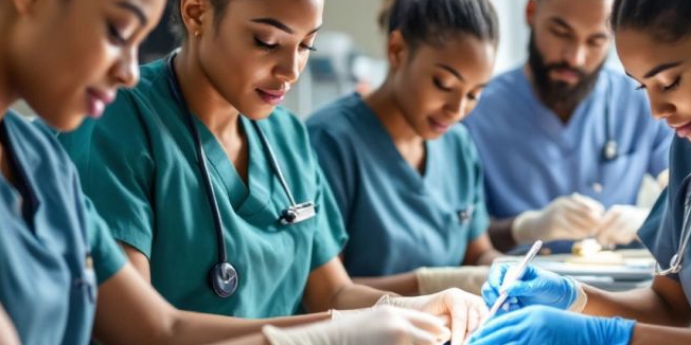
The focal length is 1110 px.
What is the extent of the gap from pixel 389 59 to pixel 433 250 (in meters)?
0.48

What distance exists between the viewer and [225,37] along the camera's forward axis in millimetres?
1936

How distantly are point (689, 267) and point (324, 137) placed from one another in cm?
105

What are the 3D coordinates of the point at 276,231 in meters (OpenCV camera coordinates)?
(-0.12, 0.10, 1.98)

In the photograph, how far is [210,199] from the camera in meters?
1.87

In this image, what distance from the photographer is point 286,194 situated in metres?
2.02

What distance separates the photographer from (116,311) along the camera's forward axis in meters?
1.49

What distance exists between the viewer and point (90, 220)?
4.81ft

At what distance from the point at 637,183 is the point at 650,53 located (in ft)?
5.67

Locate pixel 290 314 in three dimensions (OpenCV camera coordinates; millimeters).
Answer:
(-101, 264, 2066)

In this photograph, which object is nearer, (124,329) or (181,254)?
(124,329)

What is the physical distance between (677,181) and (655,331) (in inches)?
16.3

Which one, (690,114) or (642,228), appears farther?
(642,228)

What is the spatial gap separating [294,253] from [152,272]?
293 millimetres

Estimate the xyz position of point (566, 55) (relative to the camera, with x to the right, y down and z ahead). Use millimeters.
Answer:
(617, -327, 3099)

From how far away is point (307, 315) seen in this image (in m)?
1.70

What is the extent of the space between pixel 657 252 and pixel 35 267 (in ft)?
3.61

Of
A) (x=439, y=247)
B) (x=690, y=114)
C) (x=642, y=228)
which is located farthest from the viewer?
(x=439, y=247)

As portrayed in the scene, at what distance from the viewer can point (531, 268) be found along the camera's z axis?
6.33 ft

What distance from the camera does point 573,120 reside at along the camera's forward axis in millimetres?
3195

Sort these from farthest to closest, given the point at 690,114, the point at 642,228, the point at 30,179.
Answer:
the point at 642,228 → the point at 690,114 → the point at 30,179

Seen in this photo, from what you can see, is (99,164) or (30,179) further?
(99,164)

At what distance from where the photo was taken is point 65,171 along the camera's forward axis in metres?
1.44
